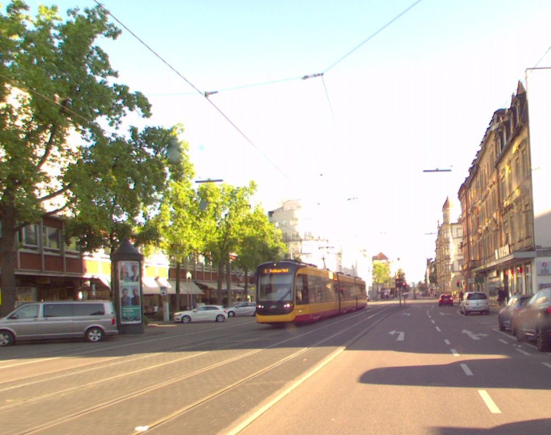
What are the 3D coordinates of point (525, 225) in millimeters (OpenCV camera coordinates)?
(17188, 299, 32149)

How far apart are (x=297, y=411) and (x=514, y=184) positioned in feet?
112

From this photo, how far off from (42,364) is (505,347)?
15.7 m

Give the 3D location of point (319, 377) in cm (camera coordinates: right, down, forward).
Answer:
(92, 321, 1009)

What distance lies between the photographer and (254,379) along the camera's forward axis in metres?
10.3

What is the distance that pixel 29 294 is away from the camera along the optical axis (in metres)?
41.1

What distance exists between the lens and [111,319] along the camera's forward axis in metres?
26.1

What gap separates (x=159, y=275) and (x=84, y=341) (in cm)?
2912

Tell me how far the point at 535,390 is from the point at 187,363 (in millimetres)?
9812

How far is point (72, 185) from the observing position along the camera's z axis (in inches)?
1214

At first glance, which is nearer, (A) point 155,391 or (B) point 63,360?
(A) point 155,391

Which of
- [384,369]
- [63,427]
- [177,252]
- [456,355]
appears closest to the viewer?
[63,427]

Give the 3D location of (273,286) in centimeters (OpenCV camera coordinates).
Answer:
(14, 353, 2663)

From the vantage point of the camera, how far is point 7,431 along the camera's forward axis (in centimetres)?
760

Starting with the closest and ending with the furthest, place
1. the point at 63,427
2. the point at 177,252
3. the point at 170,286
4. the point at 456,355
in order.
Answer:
the point at 63,427
the point at 456,355
the point at 177,252
the point at 170,286

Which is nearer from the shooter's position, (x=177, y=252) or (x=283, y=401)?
(x=283, y=401)

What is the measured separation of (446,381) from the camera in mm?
8640

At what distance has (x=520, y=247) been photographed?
111 ft

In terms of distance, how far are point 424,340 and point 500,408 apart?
35.8 ft

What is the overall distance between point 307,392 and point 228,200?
164 feet

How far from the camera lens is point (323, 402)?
7.64m

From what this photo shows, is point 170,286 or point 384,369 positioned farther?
point 170,286

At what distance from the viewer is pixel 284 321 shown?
25.5 meters
